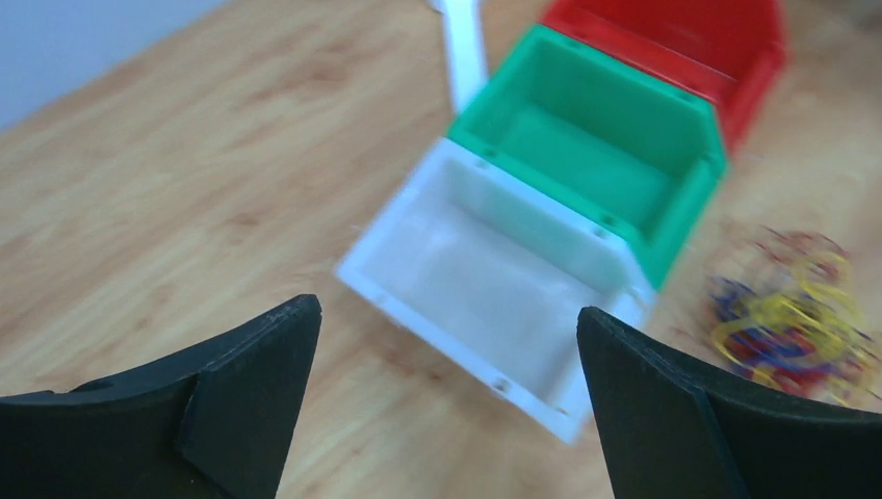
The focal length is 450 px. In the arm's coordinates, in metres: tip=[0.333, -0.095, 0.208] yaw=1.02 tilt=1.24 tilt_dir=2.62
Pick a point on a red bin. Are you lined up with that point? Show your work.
Red bin: pixel (705, 44)
Spot straight below the gripper: (466, 360)
Gap right in the picture ≈ 0.206 m
Gap up in the picture ≈ 0.280 m
Picture right, in the arm's axes = (cos(yaw), sin(yaw)) = (cos(1.02), sin(1.02)) = (0.523, 0.852)
Picture up, in the arm's axes = (-sin(yaw), cos(yaw)) = (-0.852, 0.523)
Move = gap right × picture right + gap up × picture up = 0.206 × (0.523, 0.852) + 0.280 × (-0.852, 0.523) = (-0.131, 0.322) m
Target = tip + move = (0.333, -0.095) + (-0.131, 0.322) = (0.202, 0.227) m
Length of the move = √((-0.131)² + 0.322²) = 0.348 m
Lined up (within 0.02 m)? 0.348 ≥ 0.02, so no
